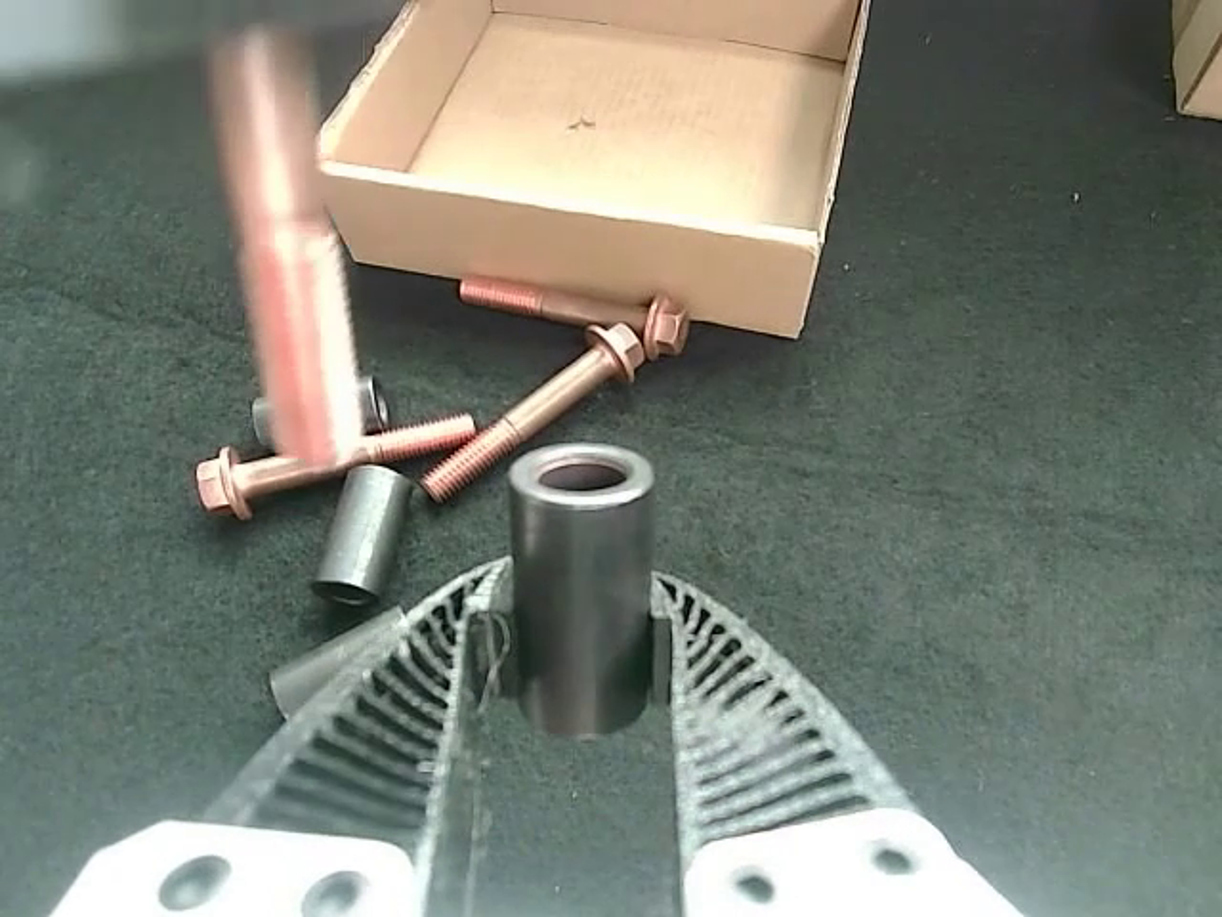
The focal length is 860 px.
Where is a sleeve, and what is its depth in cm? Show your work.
Location: (579, 648)
Edges: (581, 444), (581, 736)
Span in the image = 736 - 444 = 292 px
Real span ≈ 4.1 cm
Depth = focal length * real span / span in the image = 860 * 4.1 / 292 = 12.1 cm
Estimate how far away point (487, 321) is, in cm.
28.2
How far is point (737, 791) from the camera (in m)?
0.09
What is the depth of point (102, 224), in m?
0.31
